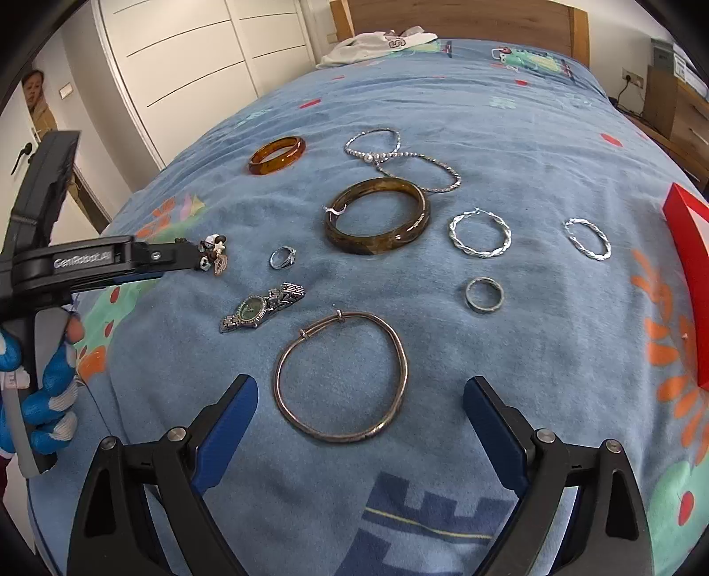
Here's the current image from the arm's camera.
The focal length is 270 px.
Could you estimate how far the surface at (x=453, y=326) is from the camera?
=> 5.0 inches.
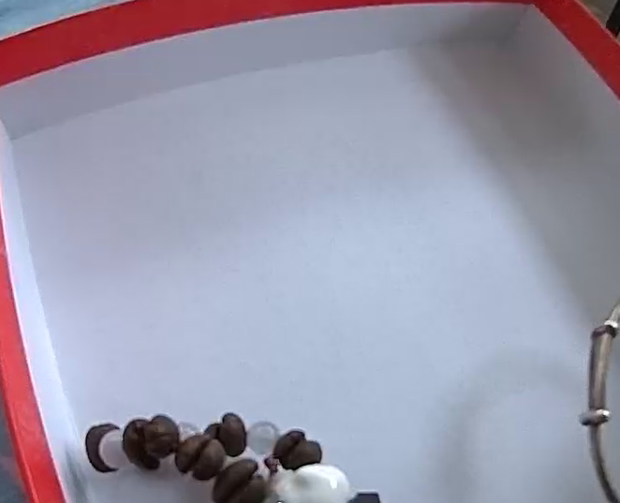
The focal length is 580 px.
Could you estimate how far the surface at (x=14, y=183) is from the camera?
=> 6.1 inches.
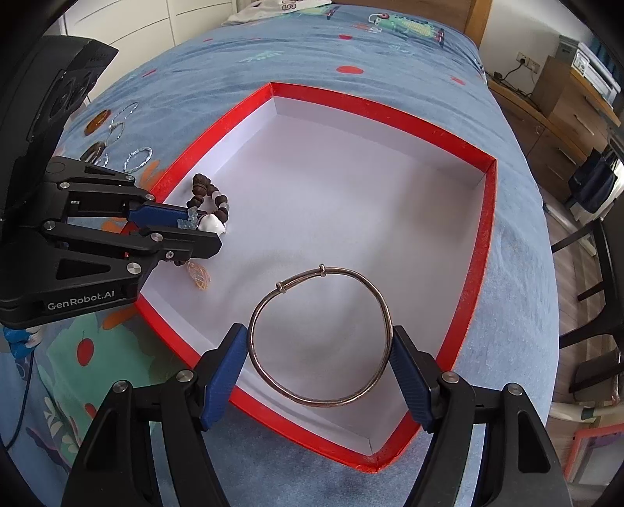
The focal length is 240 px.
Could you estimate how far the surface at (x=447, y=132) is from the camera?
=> 5.4 inches.
